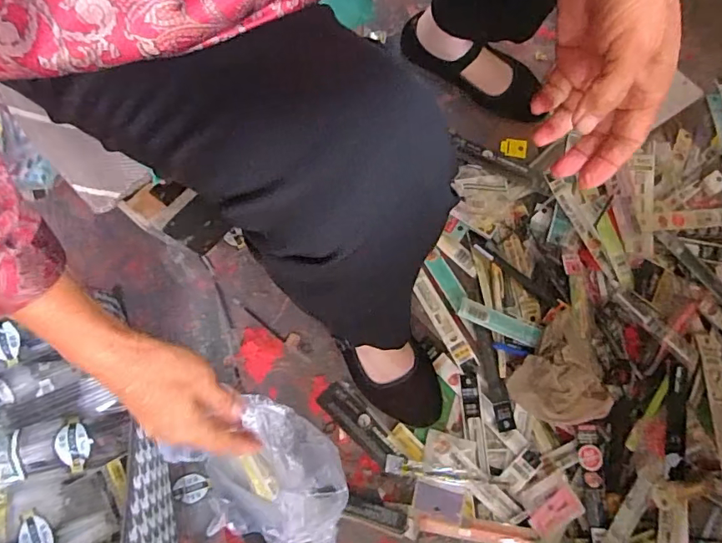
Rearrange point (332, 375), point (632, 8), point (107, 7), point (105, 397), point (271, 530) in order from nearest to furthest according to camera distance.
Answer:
1. point (107, 7)
2. point (632, 8)
3. point (271, 530)
4. point (105, 397)
5. point (332, 375)

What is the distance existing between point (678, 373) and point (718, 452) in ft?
0.336

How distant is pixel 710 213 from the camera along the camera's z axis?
639mm

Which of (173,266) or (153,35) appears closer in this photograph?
(153,35)

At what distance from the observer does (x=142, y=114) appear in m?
0.238

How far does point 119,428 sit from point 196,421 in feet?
0.735

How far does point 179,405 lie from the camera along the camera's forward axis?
35.8 centimetres

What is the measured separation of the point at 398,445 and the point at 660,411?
321mm

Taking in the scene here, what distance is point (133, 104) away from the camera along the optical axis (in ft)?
0.785

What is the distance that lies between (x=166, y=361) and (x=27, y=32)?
24.9cm

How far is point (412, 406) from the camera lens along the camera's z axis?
22.55 inches

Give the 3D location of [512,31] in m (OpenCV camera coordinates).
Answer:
(0.187, -0.296, 0.559)

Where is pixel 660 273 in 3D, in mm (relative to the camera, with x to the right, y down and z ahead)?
(397, 3, 606)

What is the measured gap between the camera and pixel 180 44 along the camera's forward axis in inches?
6.94

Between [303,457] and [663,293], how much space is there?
0.487m

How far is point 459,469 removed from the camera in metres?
0.585

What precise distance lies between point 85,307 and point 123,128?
0.462ft

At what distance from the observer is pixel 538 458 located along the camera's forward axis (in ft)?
1.928

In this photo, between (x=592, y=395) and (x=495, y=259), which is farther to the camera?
(x=495, y=259)

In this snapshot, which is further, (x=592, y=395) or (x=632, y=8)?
(x=592, y=395)

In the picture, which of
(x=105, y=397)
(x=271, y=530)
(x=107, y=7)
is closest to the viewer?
(x=107, y=7)

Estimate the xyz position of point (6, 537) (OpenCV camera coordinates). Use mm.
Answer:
(-348, 260, 513)

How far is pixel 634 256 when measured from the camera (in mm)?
616
